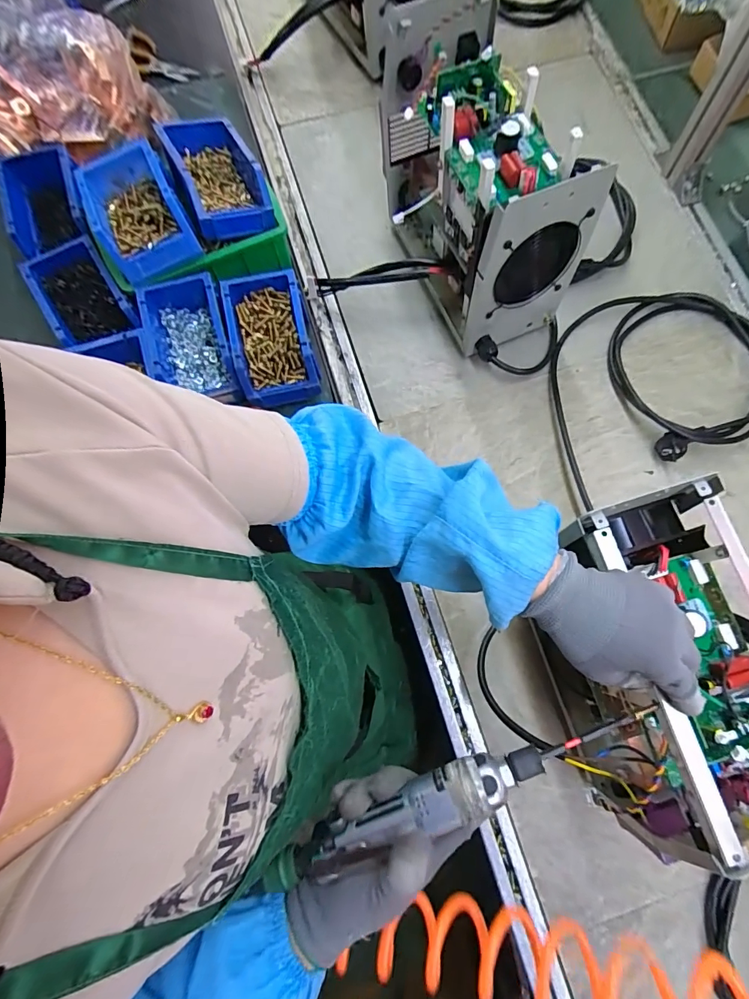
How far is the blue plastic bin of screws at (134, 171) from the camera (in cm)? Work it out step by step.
Edges: (96, 158), (156, 283)
True size: about 18.2 cm
Size in pixels = sqrt((156 - 96)^2 + (283 - 158)^2) = 139 px
Focal length: about 420 px
Distance = focal length * true size / size in pixels = 420 * 18.2 / 139 = 55.0 cm
